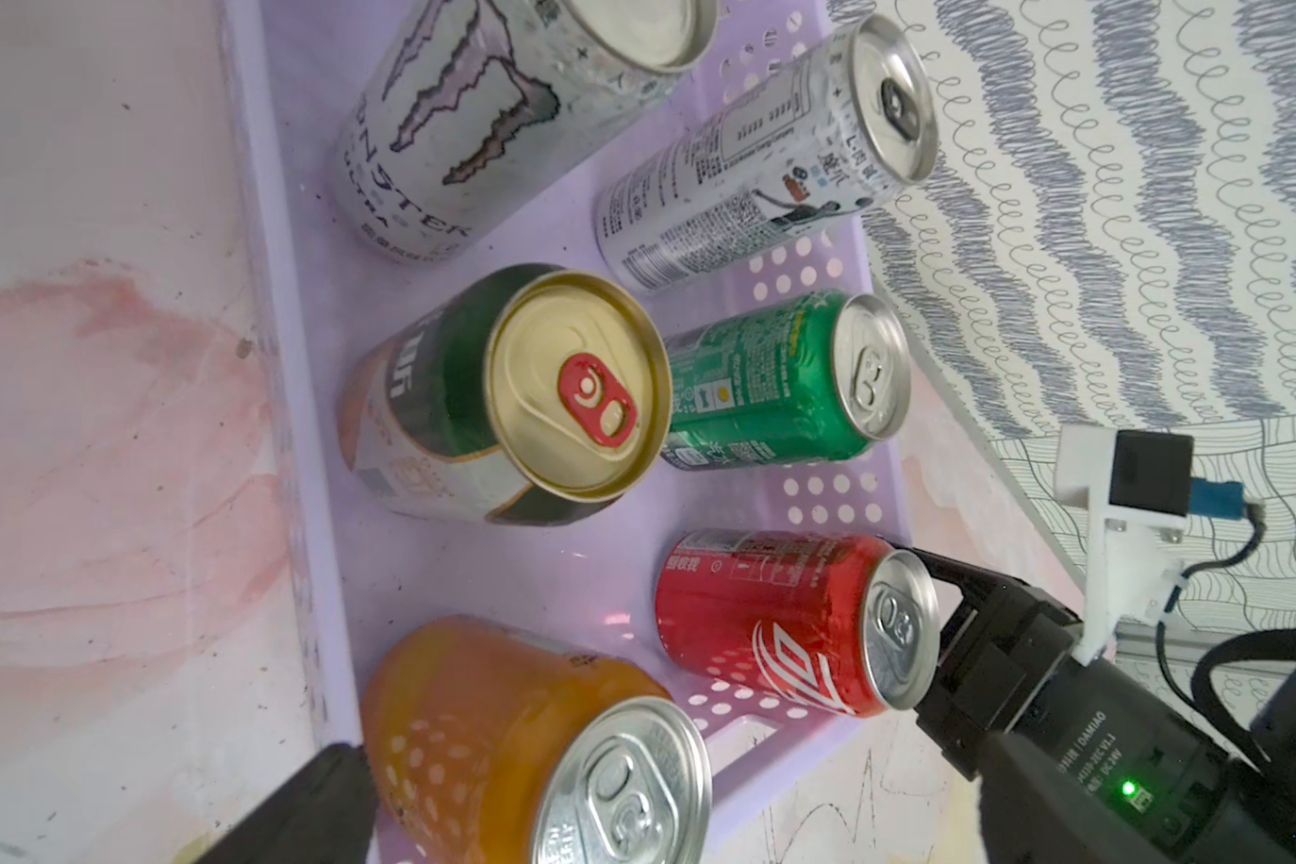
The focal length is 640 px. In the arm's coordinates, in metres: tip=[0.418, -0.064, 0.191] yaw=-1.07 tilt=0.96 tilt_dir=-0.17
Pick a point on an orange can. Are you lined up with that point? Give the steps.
Orange can: at (538, 756)
Where the gripper would land if lowered straight down: (349, 664)
Offset right in the image ≈ 0.016 m
Offset up in the image ≈ -0.012 m
Image right, in the arm's axes = (cos(yaw), sin(yaw)) = (cos(-1.07), sin(-1.07)) = (0.480, -0.877)
Image up, in the arm's axes = (-sin(yaw), cos(yaw)) = (0.877, 0.480)
Move = offset right × image right + offset up × image up = 0.016 × (0.480, -0.877) + (-0.012) × (0.877, 0.480) = (-0.003, -0.020) m
Goal = tip + move = (0.418, -0.064) + (-0.003, -0.020) = (0.415, -0.084) m
Length of the move = √((-0.003)² + (-0.020)²) = 0.02022 m
Lined up (within 0.02 m)? 0.02022 ≥ 0.02, so no
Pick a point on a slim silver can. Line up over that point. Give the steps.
Slim silver can: at (556, 28)
Where the gripper would land if lowered straight down: (349, 664)
Offset right in the image ≈ -0.013 m (as if seen from straight overhead; perspective puts the point's pixel right of the landing spot)
Offset up in the image ≈ 0.131 m
Image right, in the arm's axes = (cos(yaw), sin(yaw)) = (cos(-1.07), sin(-1.07)) = (0.480, -0.877)
Image up, in the arm's axes = (-sin(yaw), cos(yaw)) = (0.877, 0.480)
Move = offset right × image right + offset up × image up = -0.013 × (0.480, -0.877) + 0.131 × (0.877, 0.480) = (0.109, 0.074) m
Goal = tip + move = (0.418, -0.064) + (0.109, 0.074) = (0.527, 0.010) m
Length of the move = √(0.109² + 0.074²) = 0.132 m
Lined up before moving (within 0.02 m)? 0.132 ≥ 0.02, so no
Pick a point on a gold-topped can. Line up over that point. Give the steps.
Gold-topped can: at (506, 410)
Where the gripper would land if lowered straight down: (349, 664)
Offset right in the image ≈ -0.004 m
Offset up in the image ≈ 0.062 m
Image right, in the arm's axes = (cos(yaw), sin(yaw)) = (cos(-1.07), sin(-1.07)) = (0.480, -0.877)
Image up, in the arm's axes = (-sin(yaw), cos(yaw)) = (0.877, 0.480)
Move = offset right × image right + offset up × image up = -0.004 × (0.480, -0.877) + 0.062 × (0.877, 0.480) = (0.052, 0.033) m
Goal = tip + move = (0.418, -0.064) + (0.052, 0.033) = (0.470, -0.031) m
Length of the move = √(0.052² + 0.033²) = 0.062 m
Lined up before moving (within 0.02 m)? 0.062 ≥ 0.02, so no
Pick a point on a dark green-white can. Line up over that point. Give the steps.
Dark green-white can: at (795, 374)
Where the gripper would land if lowered straight down: (349, 664)
Offset right in the image ≈ 0.118 m
Offset up in the image ≈ 0.096 m
Image right, in the arm's axes = (cos(yaw), sin(yaw)) = (cos(-1.07), sin(-1.07)) = (0.480, -0.877)
Image up, in the arm's axes = (-sin(yaw), cos(yaw)) = (0.877, 0.480)
Move = offset right × image right + offset up × image up = 0.118 × (0.480, -0.877) + 0.096 × (0.877, 0.480) = (0.141, -0.057) m
Goal = tip + move = (0.418, -0.064) + (0.141, -0.057) = (0.559, -0.121) m
Length of the move = √(0.141² + (-0.057)²) = 0.152 m
Lined up before moving (within 0.02 m)? 0.152 ≥ 0.02, so no
